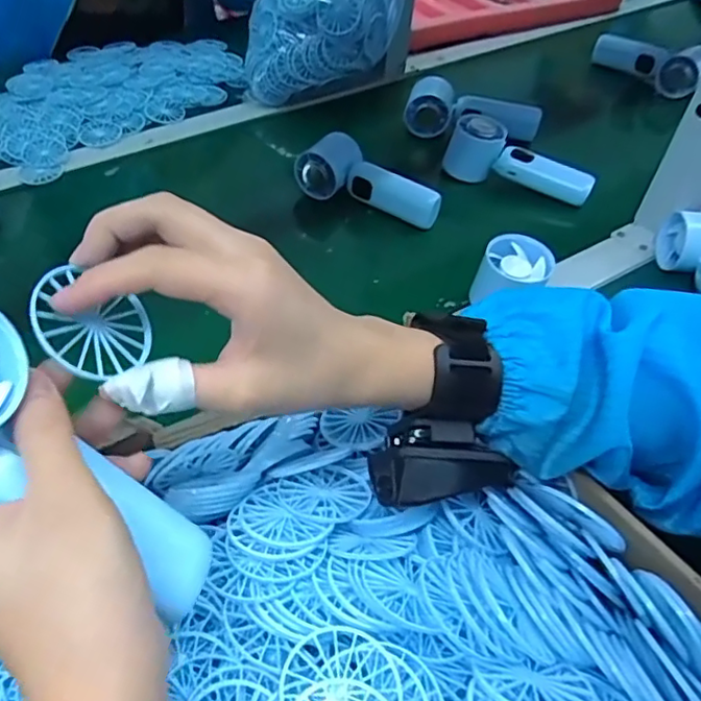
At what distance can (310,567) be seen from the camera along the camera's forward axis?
0.309 m

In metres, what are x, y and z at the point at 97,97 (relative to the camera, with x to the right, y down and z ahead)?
(-0.332, -0.332, 0.767)

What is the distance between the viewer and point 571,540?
0.339 meters

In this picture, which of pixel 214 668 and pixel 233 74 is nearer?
pixel 214 668

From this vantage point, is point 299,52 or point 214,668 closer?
point 214,668

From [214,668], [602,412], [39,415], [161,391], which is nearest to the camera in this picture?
[39,415]

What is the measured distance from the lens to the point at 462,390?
0.309 m

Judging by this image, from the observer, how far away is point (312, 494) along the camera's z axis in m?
0.345

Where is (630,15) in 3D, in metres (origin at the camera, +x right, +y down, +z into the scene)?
(0.482, -0.586, 1.125)

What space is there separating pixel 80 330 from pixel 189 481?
14.5cm

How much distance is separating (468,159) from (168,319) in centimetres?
51.5

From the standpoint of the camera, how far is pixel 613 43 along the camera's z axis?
0.914 meters

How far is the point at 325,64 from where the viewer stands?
761 mm

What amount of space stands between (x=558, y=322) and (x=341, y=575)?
0.542 ft

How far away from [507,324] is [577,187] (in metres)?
0.416

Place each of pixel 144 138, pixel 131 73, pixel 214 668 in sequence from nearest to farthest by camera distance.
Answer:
pixel 214 668, pixel 144 138, pixel 131 73

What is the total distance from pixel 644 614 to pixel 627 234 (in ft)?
1.408

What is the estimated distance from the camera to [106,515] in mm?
201

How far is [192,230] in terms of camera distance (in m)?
0.247

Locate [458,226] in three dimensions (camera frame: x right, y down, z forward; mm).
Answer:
(127, -150, 763)

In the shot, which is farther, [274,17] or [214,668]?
[274,17]

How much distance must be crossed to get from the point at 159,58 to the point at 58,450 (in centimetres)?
81.7

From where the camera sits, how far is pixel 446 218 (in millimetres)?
751
